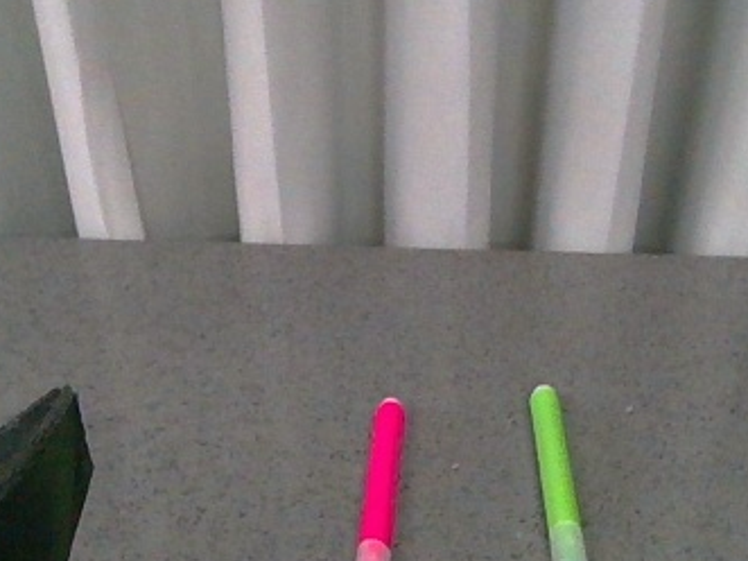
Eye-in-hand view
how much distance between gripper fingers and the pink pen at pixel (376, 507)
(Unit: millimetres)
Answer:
The distance from the fingertips to the pink pen at pixel (376, 507) is 341 millimetres.
